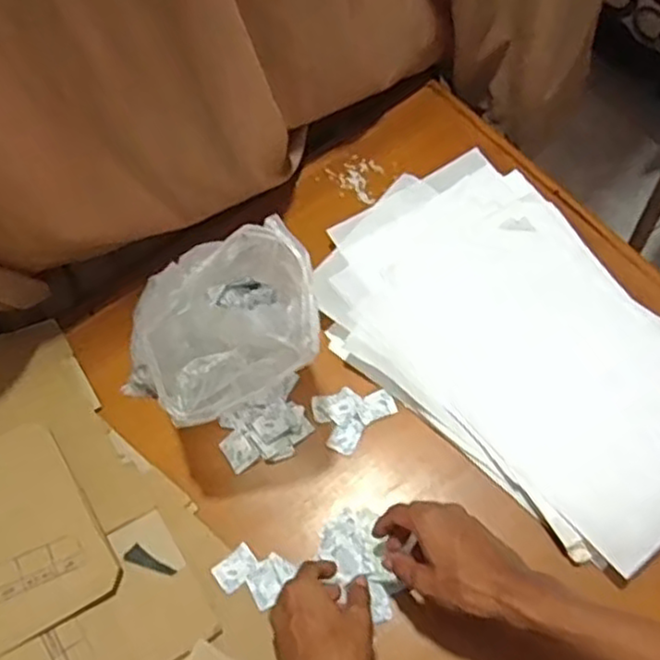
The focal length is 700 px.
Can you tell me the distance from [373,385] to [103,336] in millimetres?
311

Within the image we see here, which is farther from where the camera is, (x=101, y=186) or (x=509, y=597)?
(x=101, y=186)

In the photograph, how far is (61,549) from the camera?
646 mm

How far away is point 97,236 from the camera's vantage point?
699mm

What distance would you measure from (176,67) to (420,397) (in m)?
0.381

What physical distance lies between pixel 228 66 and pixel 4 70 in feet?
0.578

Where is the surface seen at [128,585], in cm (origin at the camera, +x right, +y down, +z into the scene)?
(-18.6, 23.5, 64.7)

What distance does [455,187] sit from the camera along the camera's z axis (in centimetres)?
82.3

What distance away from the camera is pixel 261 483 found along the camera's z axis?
71.6cm

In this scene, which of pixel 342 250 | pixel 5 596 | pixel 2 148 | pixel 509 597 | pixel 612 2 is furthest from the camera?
pixel 612 2

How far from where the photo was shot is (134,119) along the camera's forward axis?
60.7 centimetres

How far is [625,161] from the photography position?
1.668 m

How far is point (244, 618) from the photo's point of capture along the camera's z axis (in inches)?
25.70

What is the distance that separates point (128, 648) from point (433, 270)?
0.482 meters

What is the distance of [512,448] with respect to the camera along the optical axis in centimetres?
68.5

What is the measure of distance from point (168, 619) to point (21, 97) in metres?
0.462

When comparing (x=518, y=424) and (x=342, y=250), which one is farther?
(x=342, y=250)

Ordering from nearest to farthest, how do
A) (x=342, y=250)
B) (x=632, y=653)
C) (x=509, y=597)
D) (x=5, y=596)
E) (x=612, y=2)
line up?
(x=632, y=653), (x=509, y=597), (x=5, y=596), (x=342, y=250), (x=612, y=2)

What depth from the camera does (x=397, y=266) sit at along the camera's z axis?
2.556ft

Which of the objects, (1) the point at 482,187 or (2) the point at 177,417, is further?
(1) the point at 482,187

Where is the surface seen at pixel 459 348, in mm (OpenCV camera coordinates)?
(136, 19, 740)

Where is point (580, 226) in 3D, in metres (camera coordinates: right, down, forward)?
(0.285, -0.117, 0.802)

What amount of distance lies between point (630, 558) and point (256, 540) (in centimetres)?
34.6
